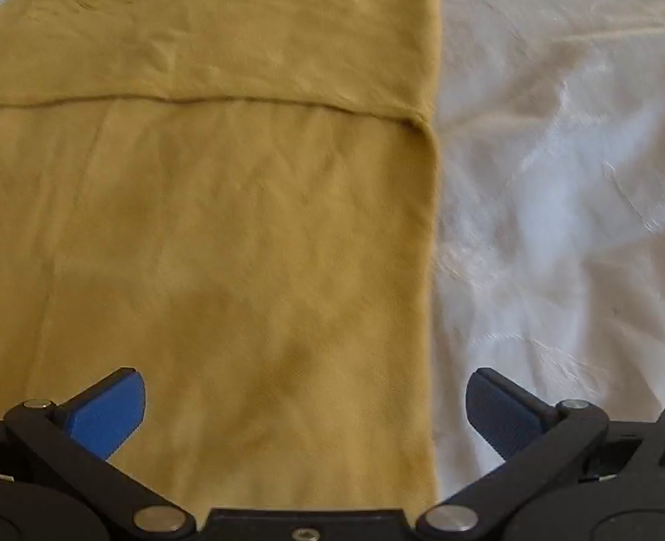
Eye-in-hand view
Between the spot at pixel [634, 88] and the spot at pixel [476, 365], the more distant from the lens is the spot at pixel [634, 88].
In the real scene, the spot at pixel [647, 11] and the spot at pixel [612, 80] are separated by 0.101m, point to point.
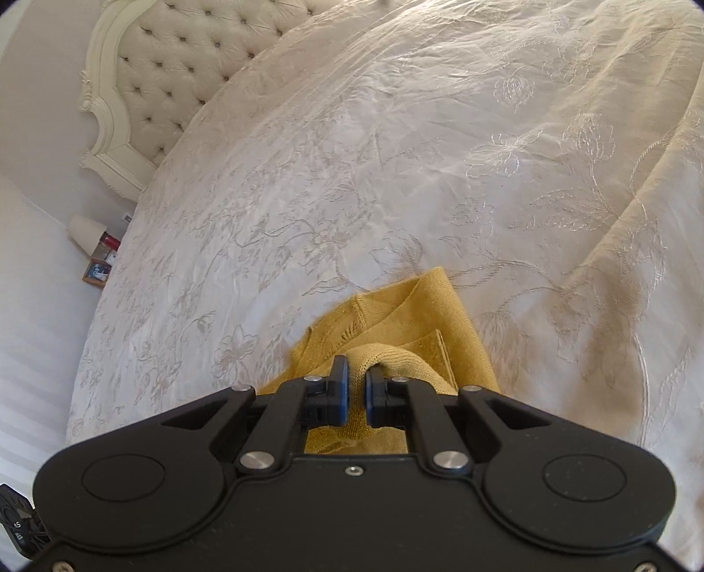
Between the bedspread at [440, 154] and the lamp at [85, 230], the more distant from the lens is the lamp.
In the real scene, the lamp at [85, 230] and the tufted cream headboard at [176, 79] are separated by 0.990m, point to point.
